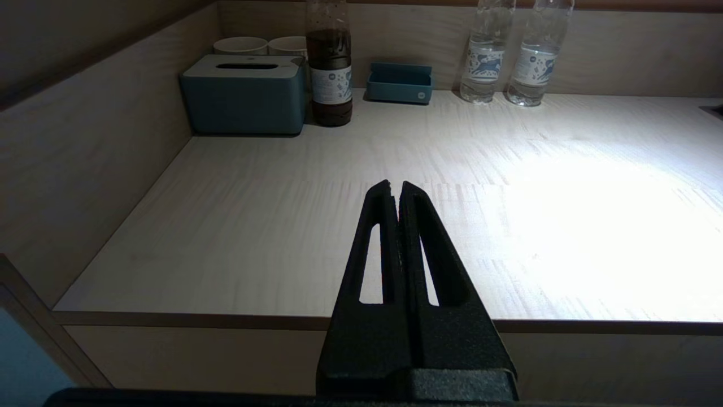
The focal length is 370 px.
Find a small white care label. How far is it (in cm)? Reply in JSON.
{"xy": [330, 81], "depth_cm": 54.0}
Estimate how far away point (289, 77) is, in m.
0.504
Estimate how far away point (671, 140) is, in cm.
58.1
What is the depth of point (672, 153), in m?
0.548
